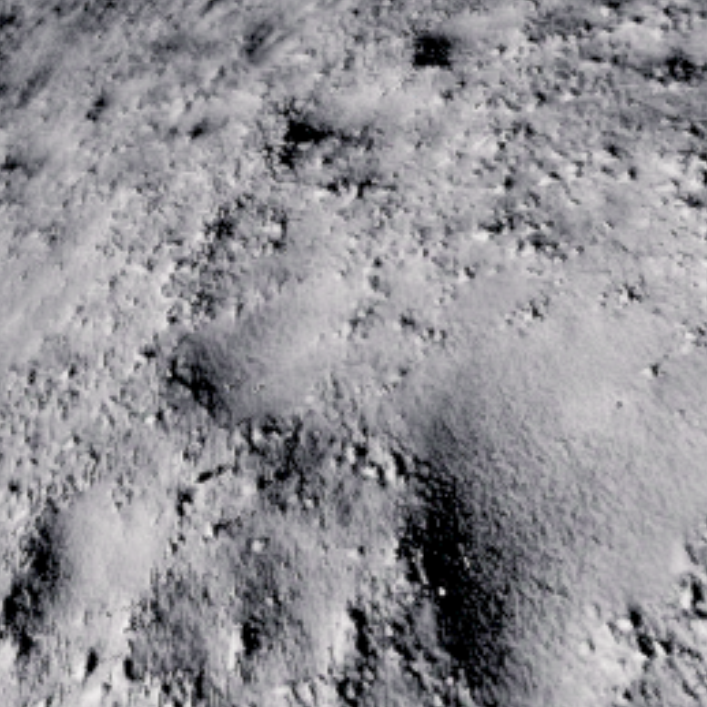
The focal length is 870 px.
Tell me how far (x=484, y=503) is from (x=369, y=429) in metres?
0.63

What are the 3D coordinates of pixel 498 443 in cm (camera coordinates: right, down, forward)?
(50, 28, 334)

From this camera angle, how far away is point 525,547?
9.96 ft

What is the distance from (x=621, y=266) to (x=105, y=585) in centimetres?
246

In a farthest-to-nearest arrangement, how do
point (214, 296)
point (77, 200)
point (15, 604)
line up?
1. point (77, 200)
2. point (214, 296)
3. point (15, 604)

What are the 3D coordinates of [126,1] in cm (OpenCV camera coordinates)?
(-326, -505, 1156)

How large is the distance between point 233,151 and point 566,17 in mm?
2450

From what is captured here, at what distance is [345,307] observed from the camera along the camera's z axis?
428cm

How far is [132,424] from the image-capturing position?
14.5 ft

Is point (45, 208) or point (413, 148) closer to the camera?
point (413, 148)

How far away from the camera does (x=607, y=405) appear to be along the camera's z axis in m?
3.24

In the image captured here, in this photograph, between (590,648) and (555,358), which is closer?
(590,648)

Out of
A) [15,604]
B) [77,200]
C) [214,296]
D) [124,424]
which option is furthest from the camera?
[77,200]

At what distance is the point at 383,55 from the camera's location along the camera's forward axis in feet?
20.3

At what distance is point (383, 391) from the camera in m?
3.78

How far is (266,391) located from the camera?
4124mm

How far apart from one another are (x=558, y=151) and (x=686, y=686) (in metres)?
2.58

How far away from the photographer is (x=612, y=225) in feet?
12.6

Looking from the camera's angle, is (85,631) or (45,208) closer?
(85,631)

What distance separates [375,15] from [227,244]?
9.32 ft

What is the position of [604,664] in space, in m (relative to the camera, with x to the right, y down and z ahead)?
(0.66, 0.80, 2.70)

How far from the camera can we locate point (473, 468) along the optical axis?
3.32m

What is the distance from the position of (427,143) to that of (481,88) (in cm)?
54
